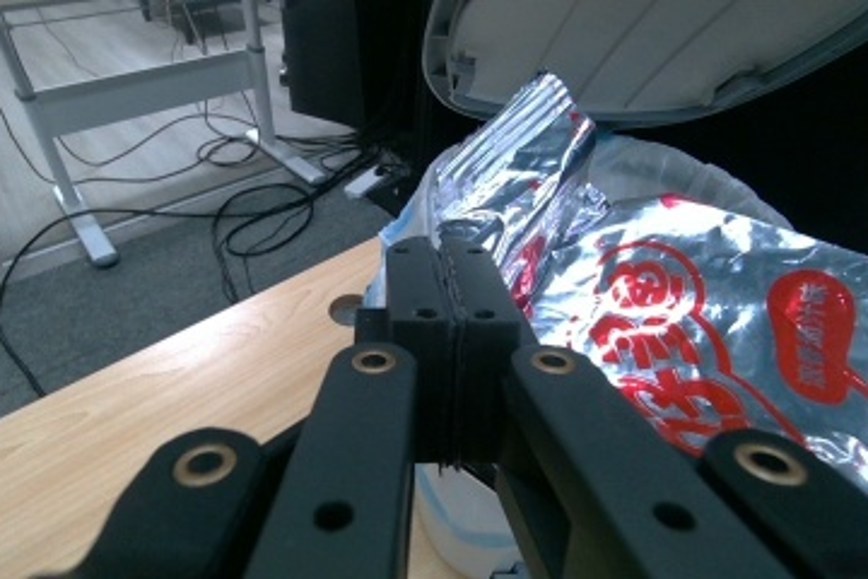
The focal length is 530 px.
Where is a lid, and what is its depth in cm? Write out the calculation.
Position in the image: (661, 61)
Edges: (423, 63), (823, 63)
Size in pixels = 823 - 423 = 400 px
Physical size ≈ 19.3 cm
Distance = focal length * physical size / size in pixels = 530 * 19.3 / 400 = 25.6 cm
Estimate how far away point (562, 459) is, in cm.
6.1
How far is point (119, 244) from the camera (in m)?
1.636
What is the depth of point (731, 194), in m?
0.300
